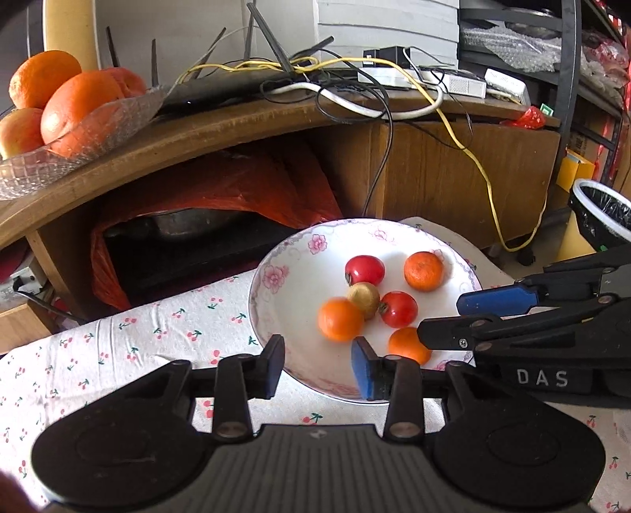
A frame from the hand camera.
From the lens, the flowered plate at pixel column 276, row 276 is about 24.5 cm away.
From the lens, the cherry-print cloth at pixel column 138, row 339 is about 21.6 cm away.
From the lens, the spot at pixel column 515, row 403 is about 6.1 cm away.
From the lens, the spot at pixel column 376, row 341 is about 21.4 cm away.
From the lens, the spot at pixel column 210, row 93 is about 29.1 cm away.
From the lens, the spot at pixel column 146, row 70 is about 37.7 cm away.
